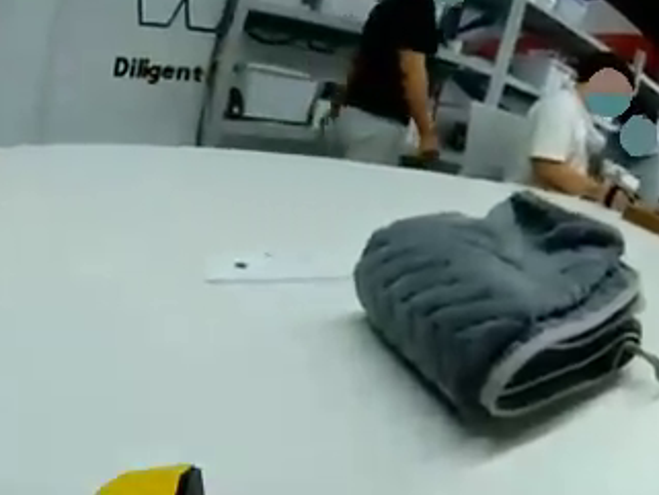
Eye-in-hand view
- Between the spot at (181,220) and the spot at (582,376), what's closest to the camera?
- The spot at (582,376)
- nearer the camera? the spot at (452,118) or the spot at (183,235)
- The spot at (183,235)
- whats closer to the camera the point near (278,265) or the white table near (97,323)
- The white table
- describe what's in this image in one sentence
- A folded grey fabric item sits on a white table next to a flat white strip, with two people and storage shelves in the background.
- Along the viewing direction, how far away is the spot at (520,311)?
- 7.0 inches
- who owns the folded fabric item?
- Can't tell from the photo.
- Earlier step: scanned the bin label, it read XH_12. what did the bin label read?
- XH_12
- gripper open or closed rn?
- Can't tell, only a small yellow and black tip that may be part of the gripper is visible at the bottom edge.
